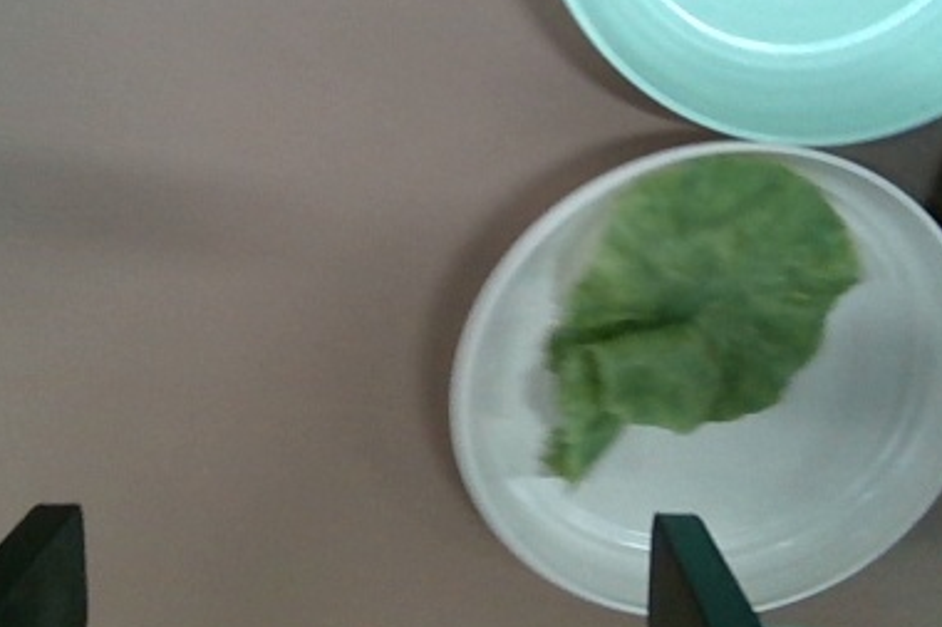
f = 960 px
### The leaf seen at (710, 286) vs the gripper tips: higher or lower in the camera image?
Higher.

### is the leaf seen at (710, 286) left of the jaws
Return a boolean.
False

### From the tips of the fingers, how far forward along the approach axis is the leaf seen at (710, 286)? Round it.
About 0.20 m.

